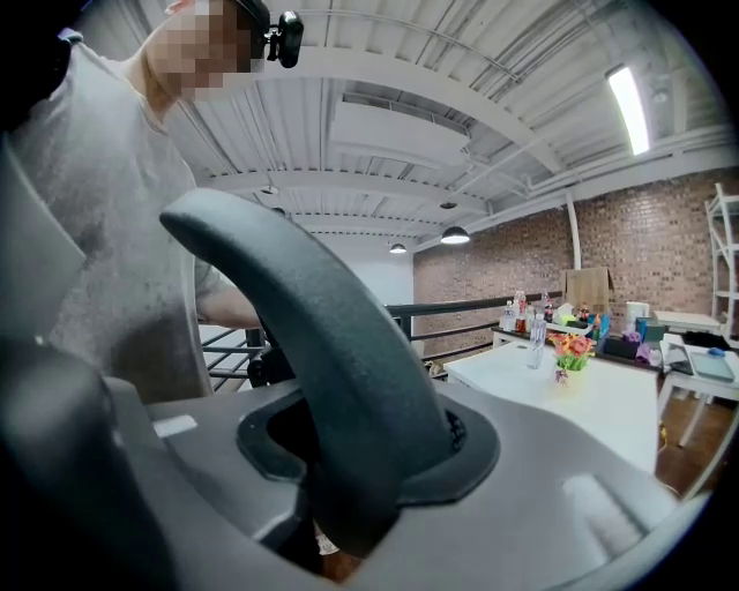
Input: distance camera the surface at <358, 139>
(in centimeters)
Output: Approximately 151.7 cm.
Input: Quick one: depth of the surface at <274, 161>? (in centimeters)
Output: The depth is 205.3 cm.
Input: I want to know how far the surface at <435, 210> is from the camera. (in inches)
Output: It's about 162.2 in away.
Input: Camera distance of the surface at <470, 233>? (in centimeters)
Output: About 405.7 cm from the camera.
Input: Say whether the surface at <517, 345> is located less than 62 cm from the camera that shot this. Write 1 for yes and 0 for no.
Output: 0
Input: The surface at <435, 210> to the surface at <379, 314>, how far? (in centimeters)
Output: Around 485.6 cm, point to point.
